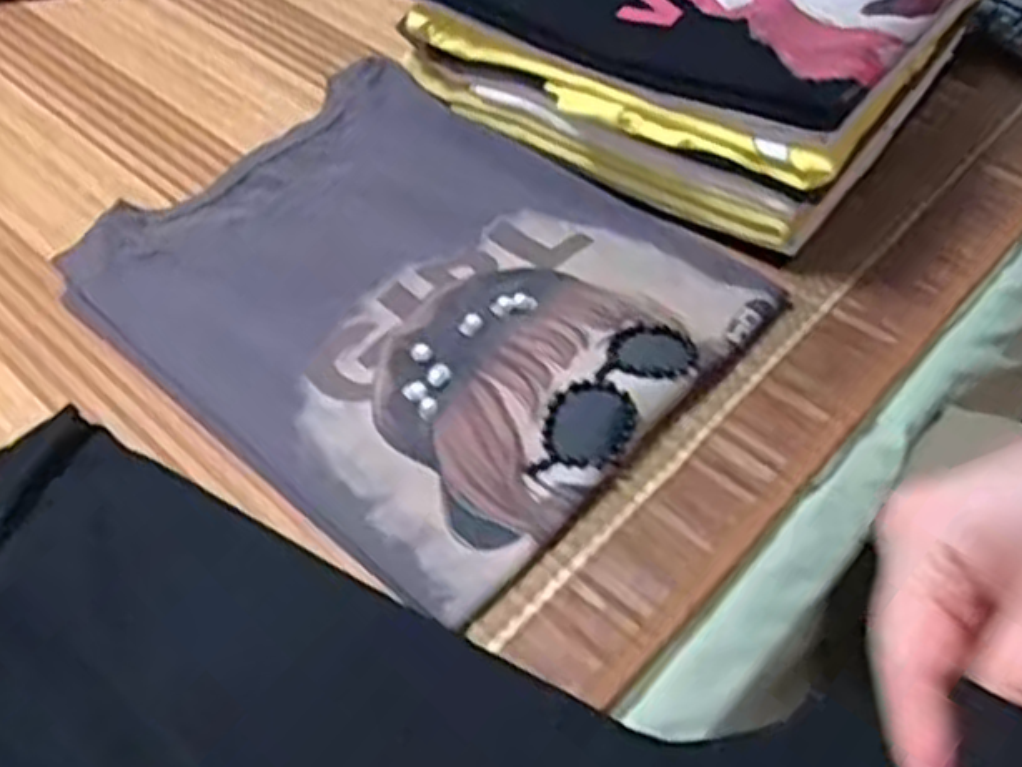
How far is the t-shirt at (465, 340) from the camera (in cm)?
66.1
